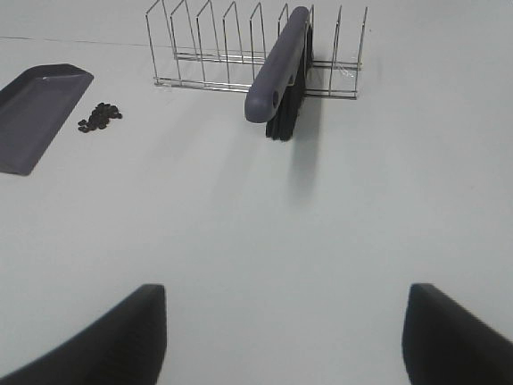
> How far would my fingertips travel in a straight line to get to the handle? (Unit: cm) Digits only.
36.6
